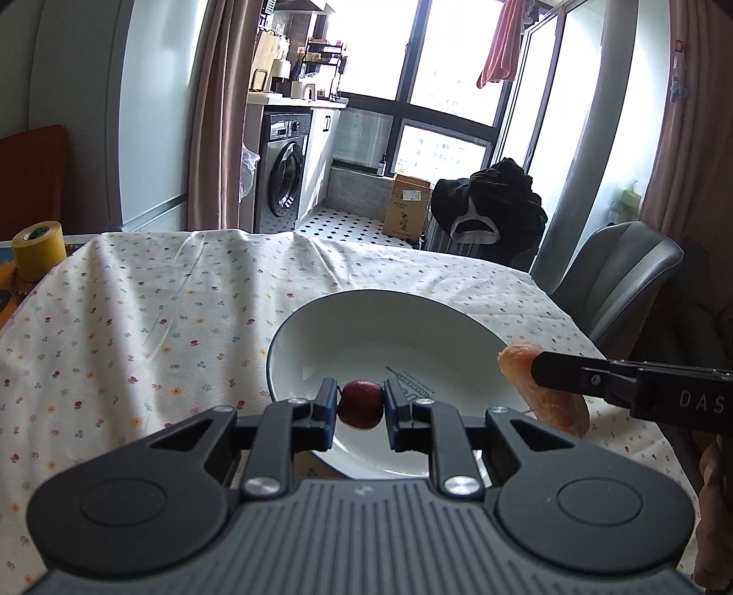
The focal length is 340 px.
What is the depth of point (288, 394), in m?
0.21
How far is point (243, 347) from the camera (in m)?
0.27
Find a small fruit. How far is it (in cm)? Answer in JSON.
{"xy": [361, 405], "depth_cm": 12.3}
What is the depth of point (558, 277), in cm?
118.8
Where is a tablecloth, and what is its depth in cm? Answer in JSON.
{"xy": [138, 321], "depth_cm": 26.4}
